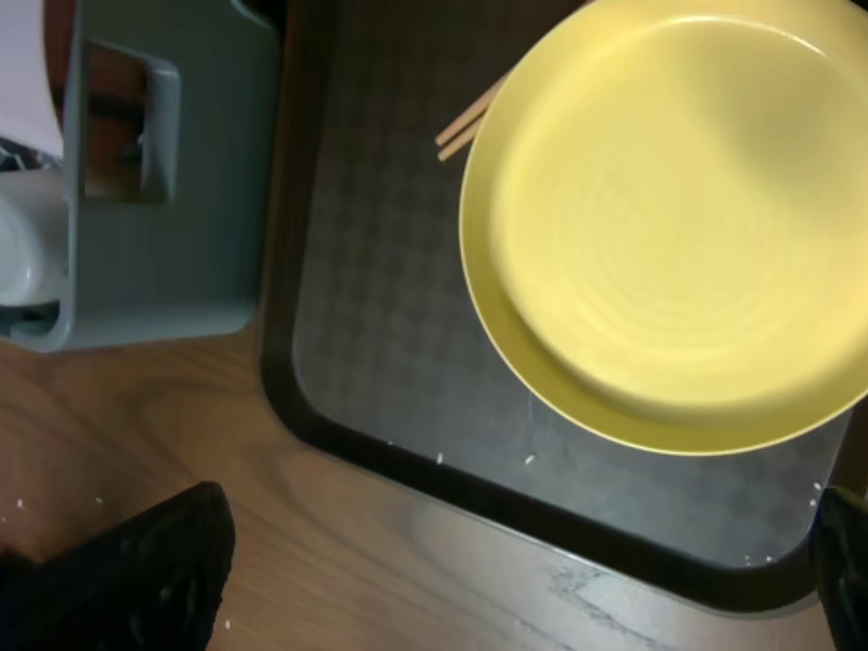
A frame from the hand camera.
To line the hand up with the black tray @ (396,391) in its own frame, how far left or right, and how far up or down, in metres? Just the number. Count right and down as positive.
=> [-0.062, 0.088]
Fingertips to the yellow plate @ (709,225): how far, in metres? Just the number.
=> 0.183
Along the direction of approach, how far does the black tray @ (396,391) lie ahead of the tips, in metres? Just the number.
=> 0.190
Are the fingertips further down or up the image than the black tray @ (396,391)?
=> down
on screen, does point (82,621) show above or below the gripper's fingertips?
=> below
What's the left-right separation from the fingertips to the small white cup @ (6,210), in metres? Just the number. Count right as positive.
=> -0.210
